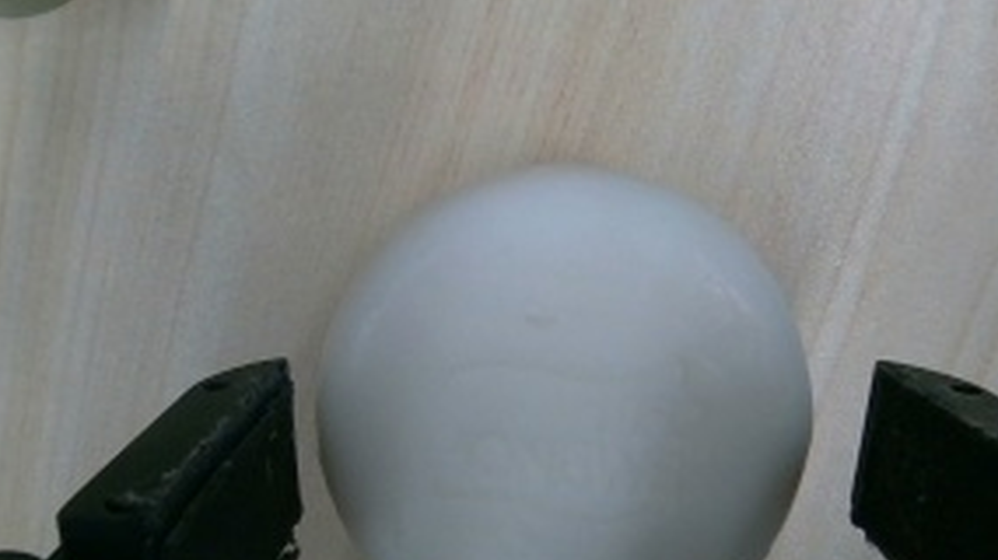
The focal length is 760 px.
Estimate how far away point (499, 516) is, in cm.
9.5
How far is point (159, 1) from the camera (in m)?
0.118
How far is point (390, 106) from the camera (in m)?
0.120
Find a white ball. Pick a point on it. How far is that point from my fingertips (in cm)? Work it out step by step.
Where the fingertips would meet: at (580, 400), depth ≈ 11.2 cm
White ball: at (565, 411), depth ≈ 7.7 cm
Ahead = object depth - fingertip depth = 7.7 - 11.2 = -3.5 cm
Right of the fingertips ≈ -0.5 cm
Down from the fingertips ≈ -0.1 cm
Total distance = √(ahead² + right² + down²) = √((-3.5)² + (-0.5)² + (-0.1)²) = 3.5 cm
